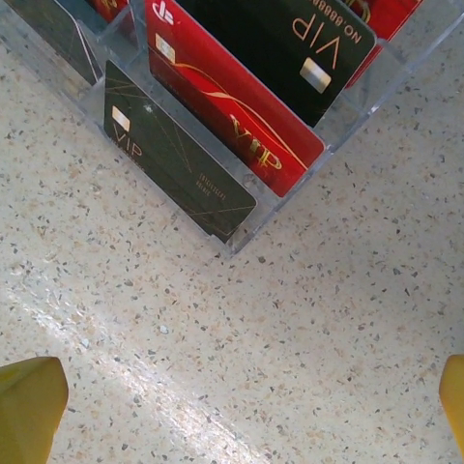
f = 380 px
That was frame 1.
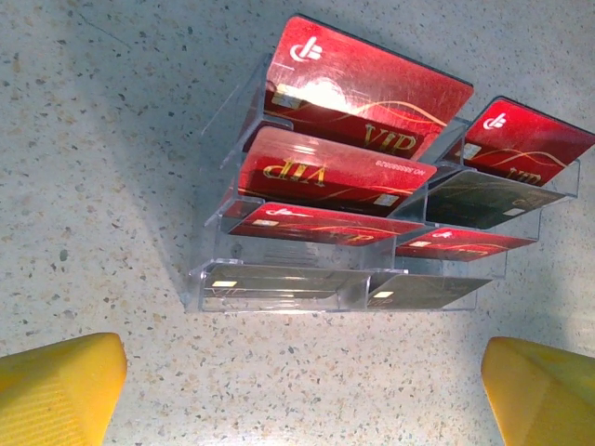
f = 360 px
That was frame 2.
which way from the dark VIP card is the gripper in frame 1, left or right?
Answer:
right
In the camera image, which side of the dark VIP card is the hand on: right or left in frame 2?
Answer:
left
